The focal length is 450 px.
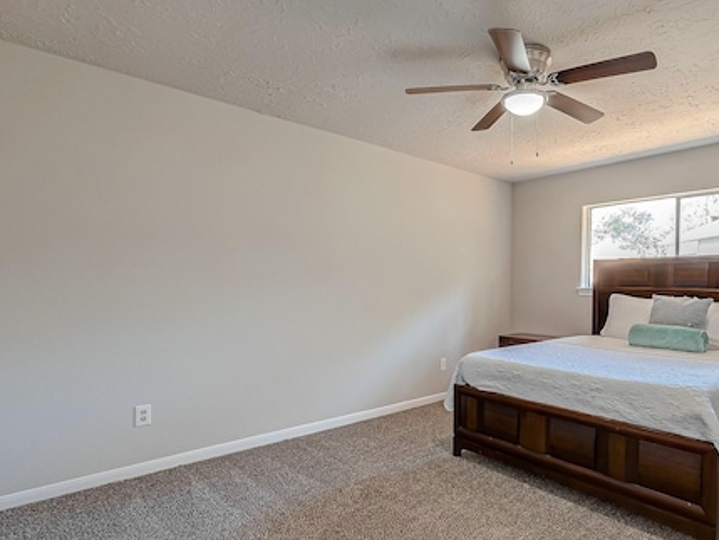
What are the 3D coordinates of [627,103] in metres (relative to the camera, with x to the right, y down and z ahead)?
(1.78, -1.10, 2.78)

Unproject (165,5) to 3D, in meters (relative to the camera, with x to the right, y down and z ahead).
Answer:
(-0.83, -1.16, 2.20)

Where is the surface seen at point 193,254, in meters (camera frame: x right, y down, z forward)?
(-1.04, -0.09, 3.13)

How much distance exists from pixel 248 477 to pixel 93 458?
87cm

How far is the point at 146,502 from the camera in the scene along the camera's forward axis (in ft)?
8.37

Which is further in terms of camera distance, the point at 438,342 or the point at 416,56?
the point at 438,342

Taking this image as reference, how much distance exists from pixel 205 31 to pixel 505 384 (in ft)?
8.29

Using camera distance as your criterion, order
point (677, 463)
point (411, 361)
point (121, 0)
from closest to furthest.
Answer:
point (677, 463) < point (121, 0) < point (411, 361)

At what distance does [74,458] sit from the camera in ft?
8.99

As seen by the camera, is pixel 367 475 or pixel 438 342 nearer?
pixel 367 475

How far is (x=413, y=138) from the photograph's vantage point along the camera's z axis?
12.3ft

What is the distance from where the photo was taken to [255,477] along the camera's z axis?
2.81m

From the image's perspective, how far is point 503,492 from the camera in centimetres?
242

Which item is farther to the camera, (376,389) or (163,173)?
(376,389)

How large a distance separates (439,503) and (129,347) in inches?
80.5

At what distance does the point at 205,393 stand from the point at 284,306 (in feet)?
2.61

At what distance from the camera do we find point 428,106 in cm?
306

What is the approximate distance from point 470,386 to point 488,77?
195 cm

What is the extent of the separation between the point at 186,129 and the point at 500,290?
11.5 ft

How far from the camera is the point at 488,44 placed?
2.22 m

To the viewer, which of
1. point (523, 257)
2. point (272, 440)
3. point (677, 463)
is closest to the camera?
point (677, 463)

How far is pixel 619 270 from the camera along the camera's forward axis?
3.99 metres

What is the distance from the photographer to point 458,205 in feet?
15.2
